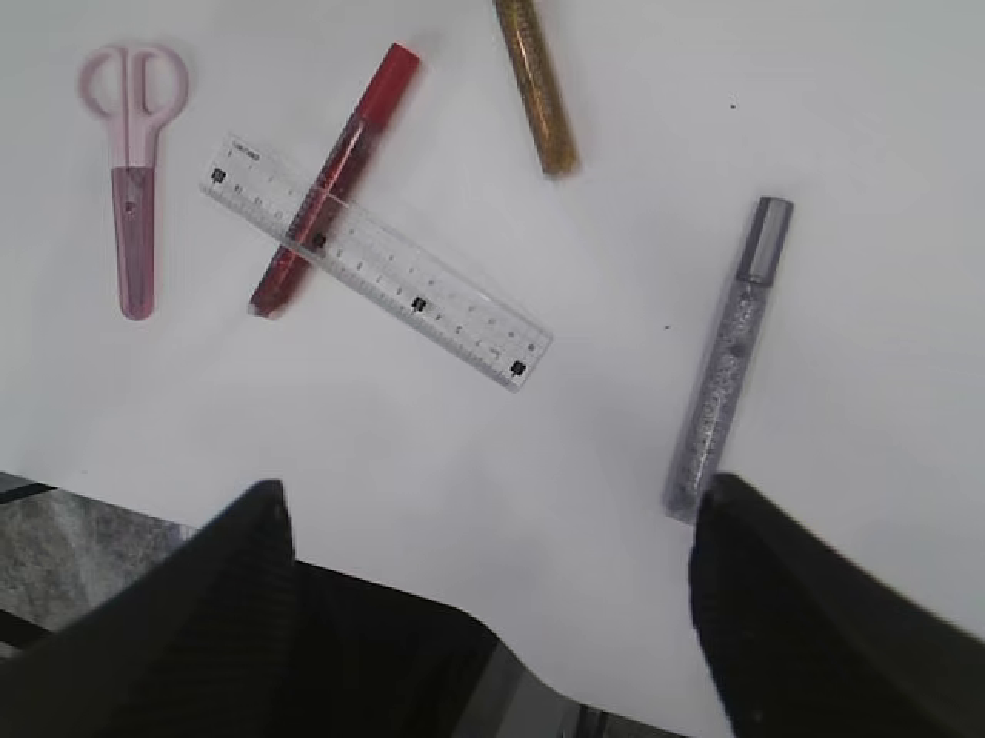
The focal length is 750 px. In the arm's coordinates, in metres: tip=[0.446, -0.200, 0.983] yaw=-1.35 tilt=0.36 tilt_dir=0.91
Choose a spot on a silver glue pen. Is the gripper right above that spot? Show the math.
Silver glue pen: at (705, 431)
Where the gripper would land: (592, 332)
Error right in the image ≈ 0.045 m
Error up in the image ≈ -0.035 m
Image right, in the arm's axes = (cos(yaw), sin(yaw)) = (cos(-1.35), sin(-1.35)) = (0.219, -0.976)
Image up, in the arm's axes = (-sin(yaw), cos(yaw)) = (0.976, 0.219)
Move = error right × image right + error up × image up = 0.045 × (0.219, -0.976) + (-0.035) × (0.976, 0.219) = (-0.024, -0.052) m
New position = tip + move = (0.446, -0.200) + (-0.024, -0.052) = (0.422, -0.252) m
Distance to move = √((-0.024)² + (-0.052)²) = 0.057 m
Lined up (within 0.02 m)? 0.057 ≥ 0.02, so no
